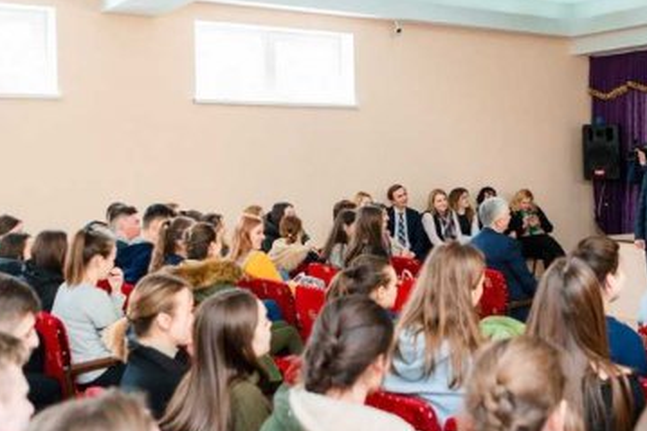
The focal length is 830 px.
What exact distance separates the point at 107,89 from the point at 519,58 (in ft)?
15.3

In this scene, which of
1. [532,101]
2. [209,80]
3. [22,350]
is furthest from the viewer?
[532,101]

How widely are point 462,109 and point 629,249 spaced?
280cm

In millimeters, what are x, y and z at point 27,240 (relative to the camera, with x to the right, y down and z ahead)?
(-1731, 144, 5150)

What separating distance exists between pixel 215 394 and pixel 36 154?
16.8 ft

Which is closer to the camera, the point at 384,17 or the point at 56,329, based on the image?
the point at 56,329

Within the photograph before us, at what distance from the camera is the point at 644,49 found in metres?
9.20

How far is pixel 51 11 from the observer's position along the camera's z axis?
6859 millimetres

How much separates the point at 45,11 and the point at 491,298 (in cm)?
443

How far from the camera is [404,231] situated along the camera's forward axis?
316 inches

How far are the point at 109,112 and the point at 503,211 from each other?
345 centimetres

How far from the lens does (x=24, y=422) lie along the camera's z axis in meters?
1.70

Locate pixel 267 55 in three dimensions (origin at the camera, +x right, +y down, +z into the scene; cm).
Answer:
(-52, -154, 802)

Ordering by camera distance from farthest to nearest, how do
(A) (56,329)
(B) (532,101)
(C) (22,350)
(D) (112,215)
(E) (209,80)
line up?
(B) (532,101)
(E) (209,80)
(D) (112,215)
(A) (56,329)
(C) (22,350)

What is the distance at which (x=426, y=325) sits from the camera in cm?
271

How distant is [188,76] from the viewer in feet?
24.6

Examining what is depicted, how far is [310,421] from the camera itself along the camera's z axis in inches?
70.3

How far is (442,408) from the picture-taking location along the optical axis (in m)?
2.55

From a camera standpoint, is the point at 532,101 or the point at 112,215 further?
the point at 532,101

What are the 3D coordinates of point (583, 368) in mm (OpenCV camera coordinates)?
(701, 414, 2188)

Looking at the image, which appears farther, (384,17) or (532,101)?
(532,101)

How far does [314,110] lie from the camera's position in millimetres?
8097

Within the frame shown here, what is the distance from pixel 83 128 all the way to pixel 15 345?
18.1 ft
